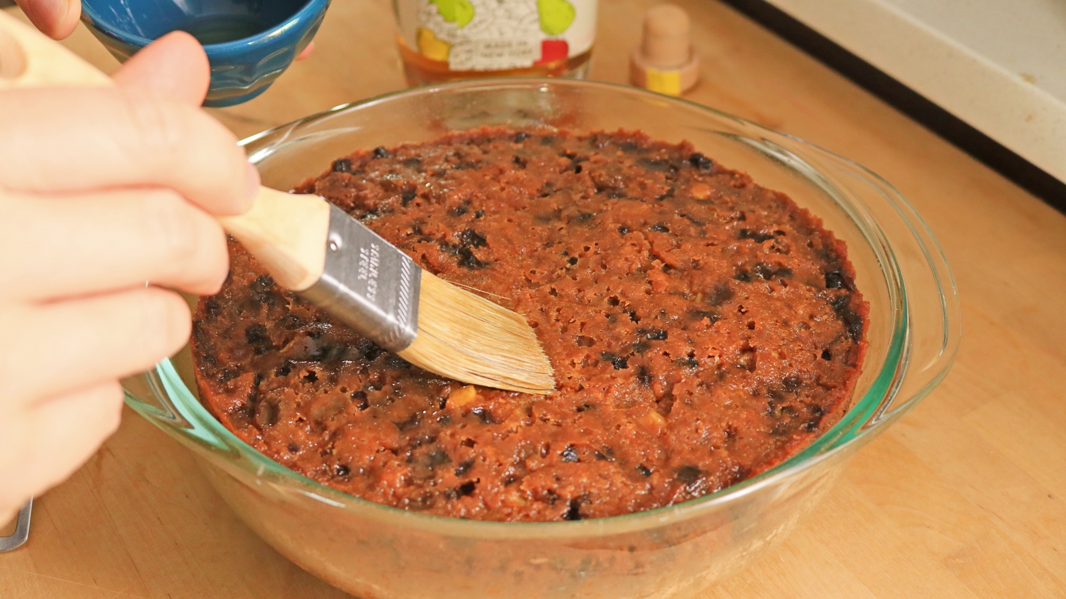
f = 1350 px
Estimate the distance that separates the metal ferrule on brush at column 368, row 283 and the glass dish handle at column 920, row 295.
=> 18.3 cm.
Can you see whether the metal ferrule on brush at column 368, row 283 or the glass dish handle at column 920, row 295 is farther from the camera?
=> The glass dish handle.
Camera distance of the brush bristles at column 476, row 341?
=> 41.4 cm.
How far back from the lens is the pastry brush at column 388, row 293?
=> 38.8 cm.
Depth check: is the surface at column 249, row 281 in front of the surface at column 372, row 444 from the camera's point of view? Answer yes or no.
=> No.
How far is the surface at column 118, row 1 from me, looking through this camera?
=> 46.9 cm.
